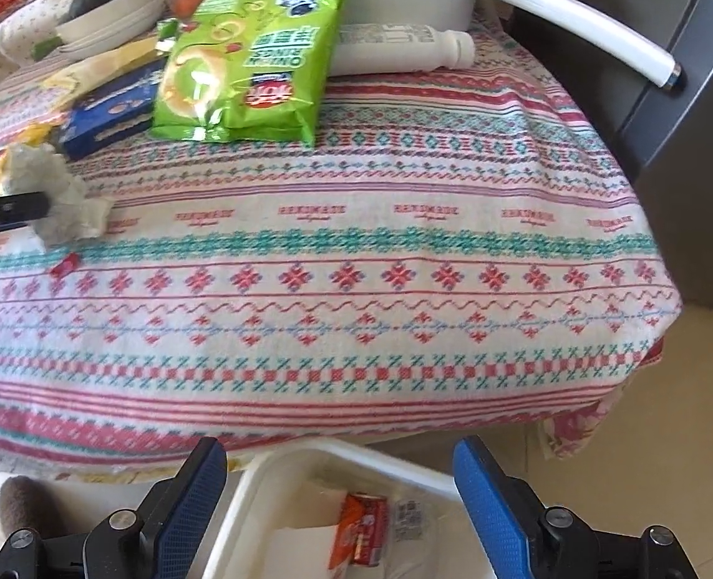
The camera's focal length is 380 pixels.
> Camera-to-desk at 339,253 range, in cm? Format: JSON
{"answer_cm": 21.7}
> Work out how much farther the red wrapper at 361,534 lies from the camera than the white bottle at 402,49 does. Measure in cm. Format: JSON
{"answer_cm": 7.6}
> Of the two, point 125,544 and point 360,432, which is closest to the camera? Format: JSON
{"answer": "point 125,544"}
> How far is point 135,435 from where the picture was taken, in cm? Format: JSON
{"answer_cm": 16.8}
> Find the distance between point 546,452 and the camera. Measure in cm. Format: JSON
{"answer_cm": 38.7}
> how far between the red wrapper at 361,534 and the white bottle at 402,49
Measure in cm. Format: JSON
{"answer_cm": 47.2}
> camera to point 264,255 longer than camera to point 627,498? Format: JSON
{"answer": false}
